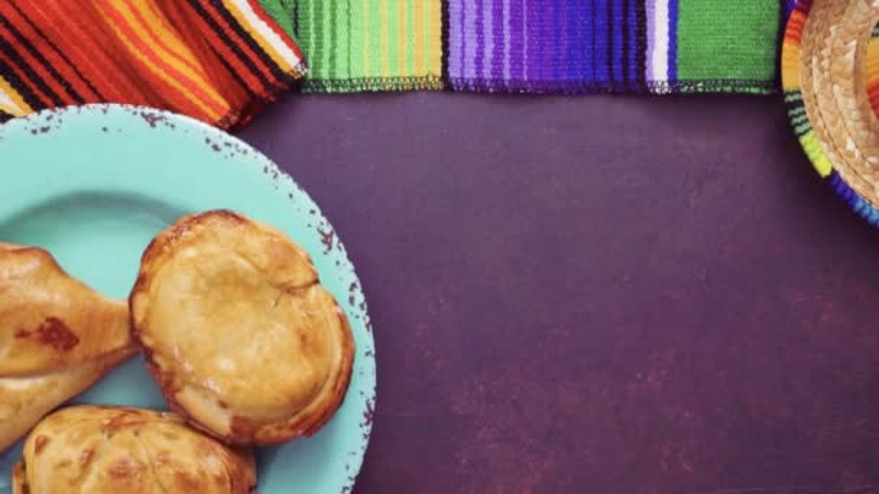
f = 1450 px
Of point x=544, y=213 and the golden brown empanada @ x=240, y=330, the camera is farther from point x=544, y=213.
Seen from the camera, point x=858, y=341 lies at a depth of 33 in.
The Euclidean distance from the golden brown empanada @ x=240, y=330 to point x=858, y=341 measures 15 in.
From the lens, point x=587, y=298 is about 32 in away.
The range from the camera to point x=707, y=231 is 33 in.
From point x=707, y=231 to point x=544, y=213 it is 4 in.
